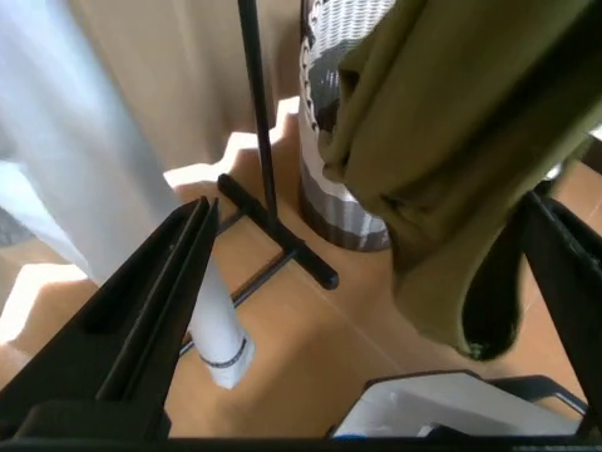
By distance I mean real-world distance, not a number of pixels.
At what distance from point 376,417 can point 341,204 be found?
0.346 m

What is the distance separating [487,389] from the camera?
1.902 feet

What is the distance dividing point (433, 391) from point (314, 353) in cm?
32.3

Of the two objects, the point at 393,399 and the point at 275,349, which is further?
the point at 275,349

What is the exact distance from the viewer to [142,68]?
72.4 cm

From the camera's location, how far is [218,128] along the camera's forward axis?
92.5 cm

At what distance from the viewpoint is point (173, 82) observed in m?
0.780

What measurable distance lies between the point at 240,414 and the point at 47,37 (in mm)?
752

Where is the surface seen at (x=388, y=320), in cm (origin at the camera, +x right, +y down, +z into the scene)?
(19.4, 20.9, 89.0)

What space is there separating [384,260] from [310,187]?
288mm

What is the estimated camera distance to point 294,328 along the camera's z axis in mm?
880

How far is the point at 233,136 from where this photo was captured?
96.8cm

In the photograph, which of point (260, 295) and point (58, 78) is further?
point (260, 295)

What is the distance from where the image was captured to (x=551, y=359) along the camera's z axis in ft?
2.651

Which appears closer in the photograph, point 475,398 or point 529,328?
point 475,398

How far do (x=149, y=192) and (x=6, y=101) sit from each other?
0.092 m

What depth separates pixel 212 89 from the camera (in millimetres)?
845

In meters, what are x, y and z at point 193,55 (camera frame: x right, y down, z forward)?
(-0.194, -0.312, 0.767)

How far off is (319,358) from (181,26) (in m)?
0.675

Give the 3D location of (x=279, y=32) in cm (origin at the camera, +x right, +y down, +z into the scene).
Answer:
(-4.4, -41.0, 86.8)

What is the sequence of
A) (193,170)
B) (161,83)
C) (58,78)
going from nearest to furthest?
(58,78)
(161,83)
(193,170)

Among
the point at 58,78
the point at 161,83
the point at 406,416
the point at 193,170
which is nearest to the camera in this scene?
the point at 58,78

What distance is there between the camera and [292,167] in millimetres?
1079
